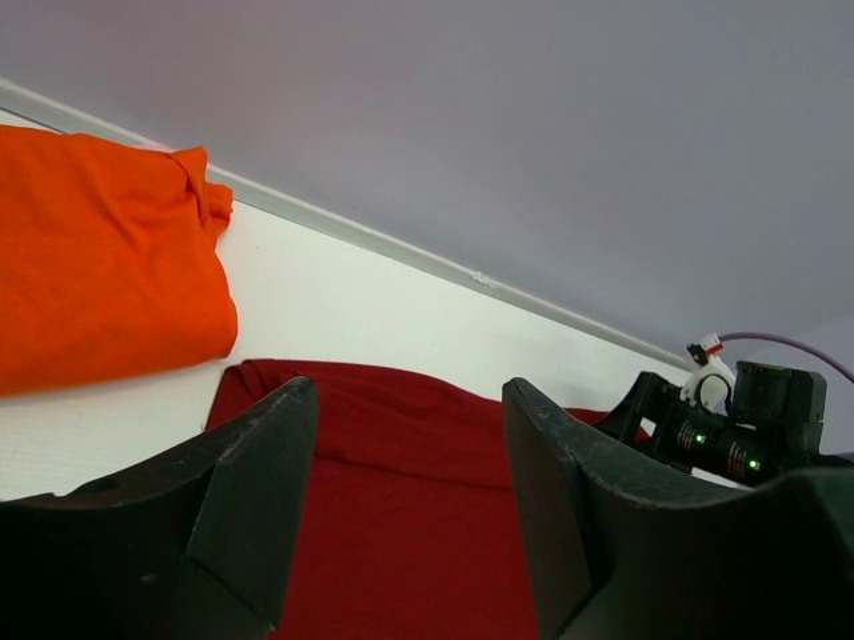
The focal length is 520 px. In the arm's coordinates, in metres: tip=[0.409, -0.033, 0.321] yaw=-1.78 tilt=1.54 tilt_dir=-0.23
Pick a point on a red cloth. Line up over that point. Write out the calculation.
Red cloth: at (410, 554)
Where the gripper would land: (180, 572)
Offset right in the picture ≈ 0.182 m
Offset up in the picture ≈ 0.035 m
Picture right, in the arm's axes = (cos(yaw), sin(yaw)) = (cos(-1.78), sin(-1.78)) = (-0.208, -0.978)
Picture up, in the arm's axes = (-sin(yaw), cos(yaw)) = (0.978, -0.208)
Move = offset right · picture right + offset up · picture up = 0.182 · (-0.208, -0.978) + 0.035 · (0.978, -0.208) = (-0.004, -0.185) m
New position = tip + move = (0.409, -0.033) + (-0.004, -0.185) = (0.405, -0.218) m
Length of the move = √((-0.004)² + (-0.185)²) = 0.185 m
Lined up before the move (within 0.02 m)? 0.185 ≥ 0.02, so no
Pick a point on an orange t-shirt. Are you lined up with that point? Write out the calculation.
Orange t-shirt: at (114, 286)
Where the gripper would land: (180, 572)
Offset right in the picture ≈ -0.102 m
Offset up in the picture ≈ 0.166 m
Picture right, in the arm's axes = (cos(yaw), sin(yaw)) = (cos(-1.78), sin(-1.78)) = (-0.208, -0.978)
Picture up, in the arm's axes = (-sin(yaw), cos(yaw)) = (0.978, -0.208)
Move = offset right · picture right + offset up · picture up = -0.102 · (-0.208, -0.978) + 0.166 · (0.978, -0.208) = (0.184, 0.065) m
New position = tip + move = (0.409, -0.033) + (0.184, 0.065) = (0.593, 0.032) m
Length of the move = √(0.184² + 0.065²) = 0.195 m
Lined up (within 0.02 m)? 0.195 ≥ 0.02, so no
